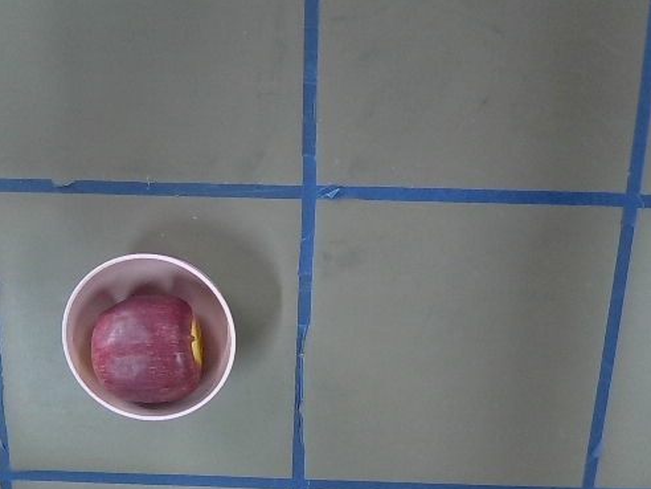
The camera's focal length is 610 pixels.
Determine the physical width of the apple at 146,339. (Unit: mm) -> 71 millimetres
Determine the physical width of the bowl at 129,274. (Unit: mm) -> 118 millimetres
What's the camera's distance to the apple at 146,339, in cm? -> 40 centimetres
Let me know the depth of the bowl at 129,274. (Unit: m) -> 0.45 metres
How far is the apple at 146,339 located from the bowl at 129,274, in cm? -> 7 centimetres
